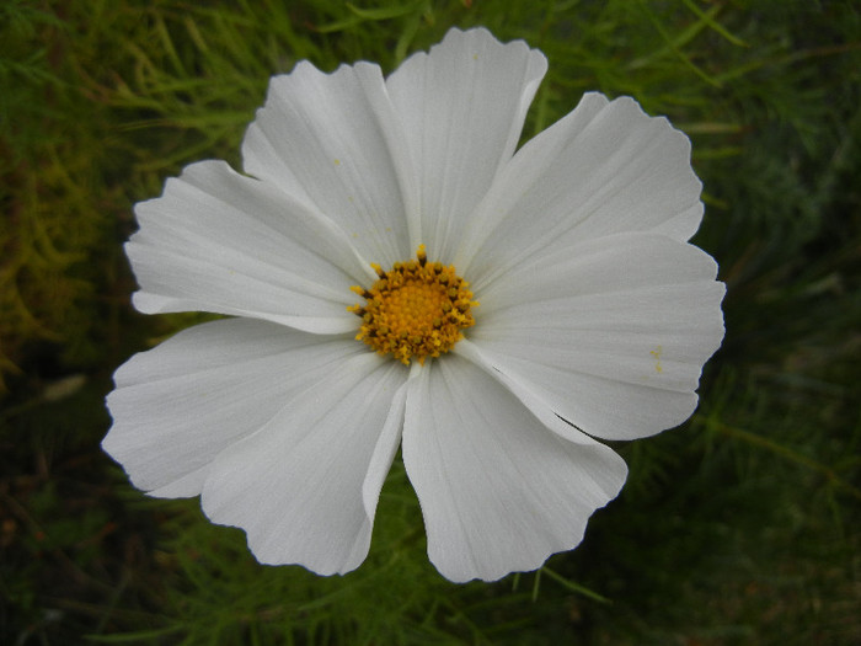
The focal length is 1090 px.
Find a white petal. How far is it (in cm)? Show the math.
Pixel: (208, 395)
Edge pixels: (107, 452), (351, 338)
Apparent size = √((351 - 107)² + (452 - 338)²) = 269 px
True size ≈ 3.0 cm
Distance from the camera = focal length · true size / apparent size = 1090 · 3.0 / 269 = 12.2 cm
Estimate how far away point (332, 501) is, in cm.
11.7
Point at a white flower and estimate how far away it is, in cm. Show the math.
Pixel: (492, 379)
Edge pixels: (103, 443), (699, 212)
Apparent size = √((699 - 103)² + (443 - 212)²) = 639 px
True size ≈ 7.1 cm
Distance from the camera = focal length · true size / apparent size = 1090 · 7.1 / 639 = 12.1 cm
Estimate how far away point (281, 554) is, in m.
0.115
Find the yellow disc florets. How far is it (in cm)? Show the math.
Pixel: (415, 309)
Edge pixels: (356, 335), (471, 293)
Apparent size = √((471 - 356)² + (335 - 293)²) = 122 px
True size ≈ 1.4 cm
Distance from the camera = focal length · true size / apparent size = 1090 · 1.4 / 122 = 12.5 cm
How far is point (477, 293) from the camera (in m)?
0.127
